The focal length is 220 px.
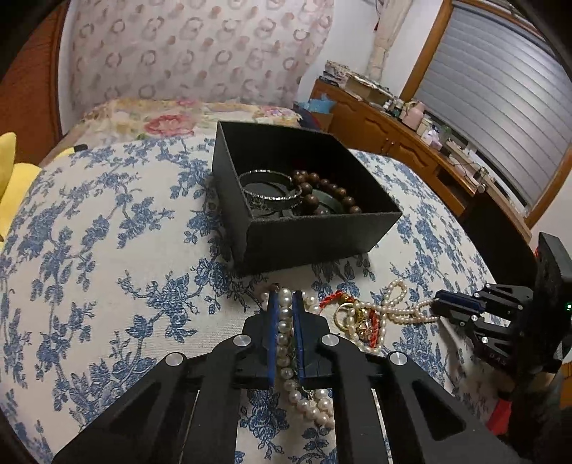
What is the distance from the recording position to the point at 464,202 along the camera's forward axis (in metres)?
0.942

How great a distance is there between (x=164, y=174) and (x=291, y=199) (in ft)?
0.425

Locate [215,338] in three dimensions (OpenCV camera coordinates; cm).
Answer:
(-4.1, 5.7, 11.6)

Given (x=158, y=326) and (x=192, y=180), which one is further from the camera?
(x=192, y=180)

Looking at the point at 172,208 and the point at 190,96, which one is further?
the point at 190,96

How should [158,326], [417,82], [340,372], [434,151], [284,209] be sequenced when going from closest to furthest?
[340,372]
[158,326]
[284,209]
[434,151]
[417,82]

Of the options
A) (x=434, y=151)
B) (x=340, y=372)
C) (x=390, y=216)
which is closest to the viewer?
(x=340, y=372)

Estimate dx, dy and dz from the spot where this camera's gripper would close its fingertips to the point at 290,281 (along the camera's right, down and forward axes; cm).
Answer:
(0.3, -0.7, 2.6)

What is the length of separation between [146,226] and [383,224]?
0.606ft

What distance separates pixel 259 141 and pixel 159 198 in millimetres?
107

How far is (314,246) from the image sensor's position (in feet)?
0.482

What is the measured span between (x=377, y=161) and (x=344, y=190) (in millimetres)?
217

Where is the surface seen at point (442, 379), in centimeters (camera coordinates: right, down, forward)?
(14.1, 12.4, 13.2)

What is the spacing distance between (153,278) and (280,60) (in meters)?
2.146

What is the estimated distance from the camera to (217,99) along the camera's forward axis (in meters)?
1.609

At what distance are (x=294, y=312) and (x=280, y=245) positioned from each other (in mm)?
43

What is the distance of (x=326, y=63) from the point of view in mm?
1638

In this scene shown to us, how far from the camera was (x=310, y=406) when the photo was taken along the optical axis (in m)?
0.103

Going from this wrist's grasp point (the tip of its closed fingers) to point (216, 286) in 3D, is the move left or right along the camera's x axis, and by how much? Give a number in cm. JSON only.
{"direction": "left", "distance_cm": 4.5}

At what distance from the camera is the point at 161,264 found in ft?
0.437

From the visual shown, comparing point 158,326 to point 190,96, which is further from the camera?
point 190,96

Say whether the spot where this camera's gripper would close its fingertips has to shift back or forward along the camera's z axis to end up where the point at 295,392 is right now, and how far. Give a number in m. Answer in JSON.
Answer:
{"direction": "back", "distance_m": 0.024}

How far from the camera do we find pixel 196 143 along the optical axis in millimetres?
236

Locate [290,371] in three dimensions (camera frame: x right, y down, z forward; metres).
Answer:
(0.003, 0.075, 0.113)

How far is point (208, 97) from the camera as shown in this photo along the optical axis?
1.559 metres

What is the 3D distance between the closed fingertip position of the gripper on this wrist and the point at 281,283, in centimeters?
2.4

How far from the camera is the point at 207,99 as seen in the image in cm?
156.9
